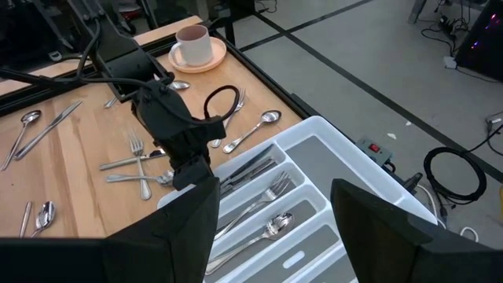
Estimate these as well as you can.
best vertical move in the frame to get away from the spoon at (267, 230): up
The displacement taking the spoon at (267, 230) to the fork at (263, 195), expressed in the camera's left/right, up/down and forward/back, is 0.005 m left, 0.052 m up and 0.052 m forward.
